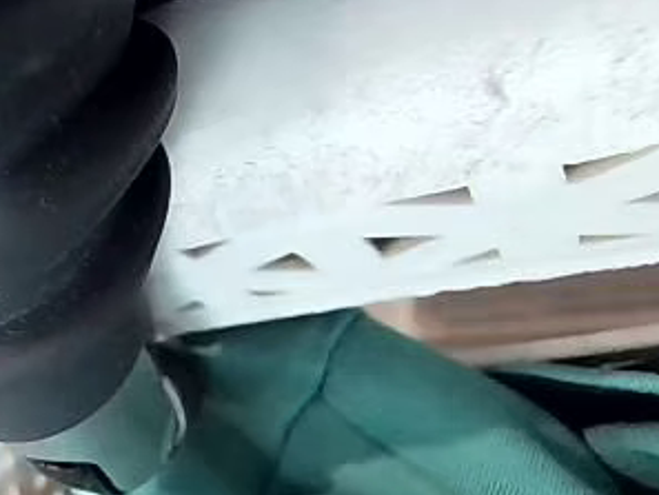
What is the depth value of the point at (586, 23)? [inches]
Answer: 2.6 inches
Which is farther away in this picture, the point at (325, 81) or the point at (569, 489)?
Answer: The point at (569, 489)
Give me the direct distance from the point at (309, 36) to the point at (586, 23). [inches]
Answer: 1.0 inches
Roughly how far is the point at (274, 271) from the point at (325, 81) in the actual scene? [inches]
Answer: 1.1 inches
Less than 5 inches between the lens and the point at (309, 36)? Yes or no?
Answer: Yes
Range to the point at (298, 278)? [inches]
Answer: 3.3 inches
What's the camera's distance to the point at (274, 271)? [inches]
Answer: 3.3 inches
